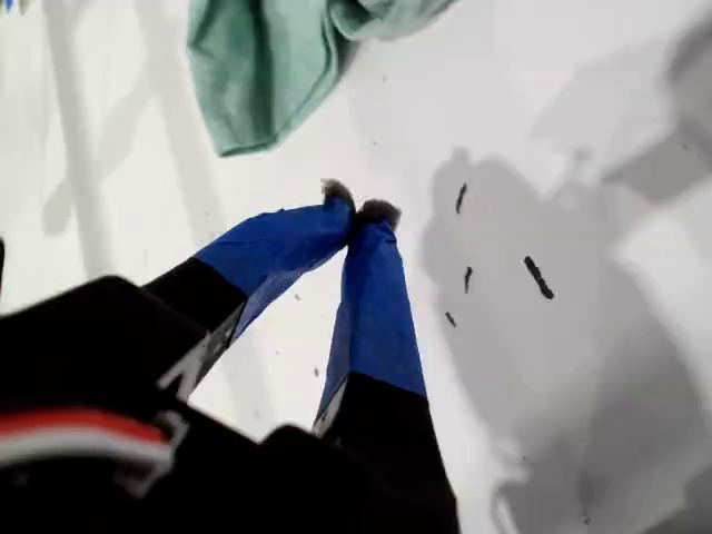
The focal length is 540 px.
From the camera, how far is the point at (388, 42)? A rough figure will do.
22 centimeters
